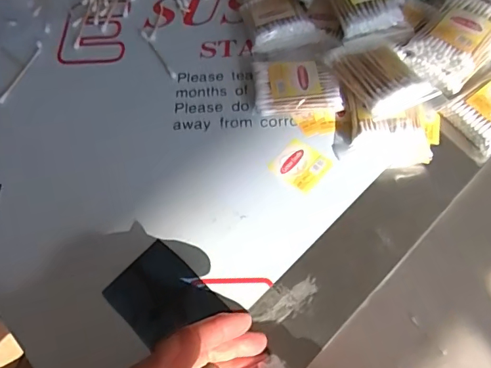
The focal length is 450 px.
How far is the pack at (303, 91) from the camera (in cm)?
41.0
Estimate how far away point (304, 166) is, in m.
0.38
